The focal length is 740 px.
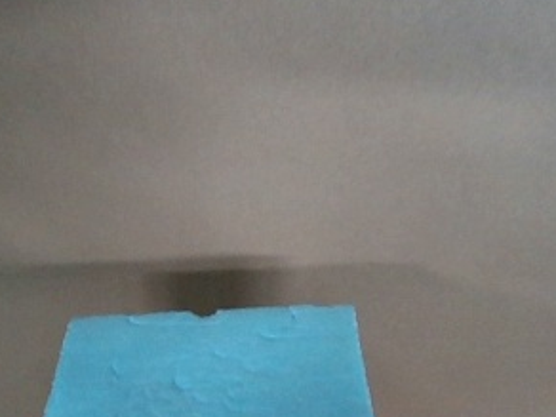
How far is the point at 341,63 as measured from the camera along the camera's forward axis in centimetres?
17.0

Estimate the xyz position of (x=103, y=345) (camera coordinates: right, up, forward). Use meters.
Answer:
(-0.037, -0.029, 0.153)

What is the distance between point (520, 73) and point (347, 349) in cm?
7.6

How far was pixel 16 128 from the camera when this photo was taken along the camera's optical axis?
17.4 centimetres

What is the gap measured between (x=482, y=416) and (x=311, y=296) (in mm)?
69

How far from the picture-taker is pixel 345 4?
16.3cm

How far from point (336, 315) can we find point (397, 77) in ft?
0.185

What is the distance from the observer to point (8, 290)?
19.4cm

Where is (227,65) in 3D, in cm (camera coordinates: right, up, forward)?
(-1.2, 3.2, 16.9)

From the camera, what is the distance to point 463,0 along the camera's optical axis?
0.164 metres

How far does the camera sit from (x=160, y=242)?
0.190 meters

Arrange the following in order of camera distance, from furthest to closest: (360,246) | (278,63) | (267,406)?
(360,246) → (278,63) → (267,406)

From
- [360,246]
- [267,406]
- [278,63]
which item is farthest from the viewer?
[360,246]

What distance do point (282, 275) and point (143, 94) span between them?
0.060 metres

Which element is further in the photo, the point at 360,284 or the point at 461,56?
the point at 360,284

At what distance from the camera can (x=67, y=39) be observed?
0.539 feet

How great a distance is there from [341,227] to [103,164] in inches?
2.42

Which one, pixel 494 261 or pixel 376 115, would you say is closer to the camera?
pixel 376 115

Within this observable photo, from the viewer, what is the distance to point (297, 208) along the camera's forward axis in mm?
186

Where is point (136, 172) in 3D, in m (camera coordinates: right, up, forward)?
(-0.035, 0.009, 0.180)

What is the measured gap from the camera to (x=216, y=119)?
0.572 ft

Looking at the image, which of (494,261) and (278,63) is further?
(494,261)
